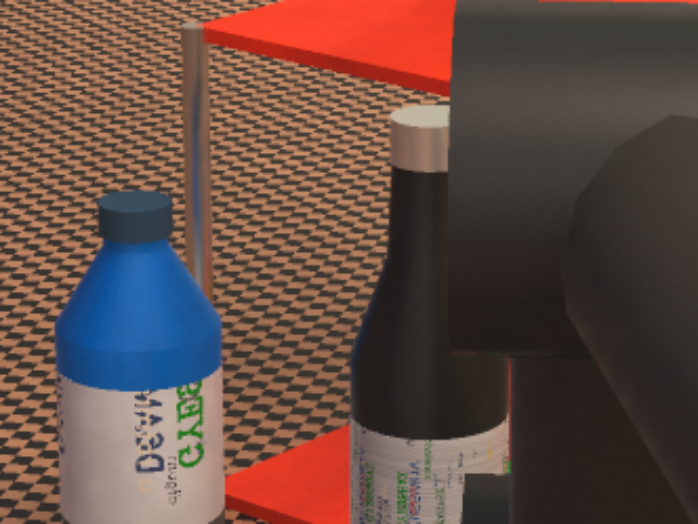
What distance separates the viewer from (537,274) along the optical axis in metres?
0.87

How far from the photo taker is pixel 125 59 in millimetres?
2157

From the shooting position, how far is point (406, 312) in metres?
1.19

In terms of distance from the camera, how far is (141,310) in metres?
1.28

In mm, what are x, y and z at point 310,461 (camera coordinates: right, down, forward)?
(-18, 90, 1466)

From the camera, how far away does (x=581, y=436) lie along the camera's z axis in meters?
0.95

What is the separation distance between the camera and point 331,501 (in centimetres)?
142.2

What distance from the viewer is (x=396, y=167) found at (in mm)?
1188

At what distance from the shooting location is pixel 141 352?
128.1 cm

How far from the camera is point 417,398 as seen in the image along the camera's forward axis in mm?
1192
